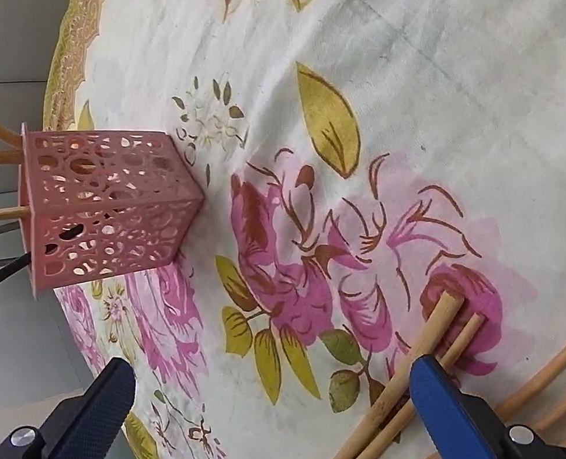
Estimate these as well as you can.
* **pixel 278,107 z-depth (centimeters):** 15.8
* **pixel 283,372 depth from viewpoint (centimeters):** 17.7
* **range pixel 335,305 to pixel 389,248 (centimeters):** 3.7
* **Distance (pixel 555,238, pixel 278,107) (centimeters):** 12.4
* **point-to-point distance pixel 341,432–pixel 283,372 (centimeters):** 4.4
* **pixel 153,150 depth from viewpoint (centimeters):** 21.5
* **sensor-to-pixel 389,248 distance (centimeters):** 13.0
